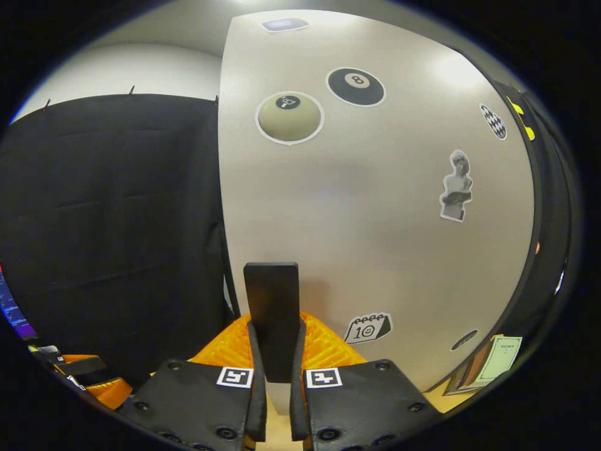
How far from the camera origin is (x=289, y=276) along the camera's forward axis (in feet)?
0.33

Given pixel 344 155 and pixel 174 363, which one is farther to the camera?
pixel 344 155

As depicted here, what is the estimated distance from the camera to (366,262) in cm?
13.8

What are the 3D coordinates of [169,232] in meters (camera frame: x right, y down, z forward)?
(-0.317, 0.019, 0.412)

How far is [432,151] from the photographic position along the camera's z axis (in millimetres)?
118

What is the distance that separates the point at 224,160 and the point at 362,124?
10.9 centimetres

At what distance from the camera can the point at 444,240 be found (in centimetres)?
12.8

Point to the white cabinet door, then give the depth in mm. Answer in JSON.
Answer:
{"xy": [379, 207], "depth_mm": 132}

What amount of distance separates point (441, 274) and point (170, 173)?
0.55 metres

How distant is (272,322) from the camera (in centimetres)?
10.1

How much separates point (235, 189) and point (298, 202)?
0.163ft

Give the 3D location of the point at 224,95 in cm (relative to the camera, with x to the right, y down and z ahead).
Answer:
(-6.2, -13.1, 13.1)

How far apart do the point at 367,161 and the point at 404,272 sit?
9.6 centimetres

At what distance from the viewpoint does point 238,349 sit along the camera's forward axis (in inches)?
3.03

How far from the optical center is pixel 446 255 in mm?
129

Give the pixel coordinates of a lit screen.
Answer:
[6,300]

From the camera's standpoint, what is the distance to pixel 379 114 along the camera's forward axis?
0.393 feet

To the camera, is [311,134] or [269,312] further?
[311,134]

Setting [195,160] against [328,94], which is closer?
[328,94]
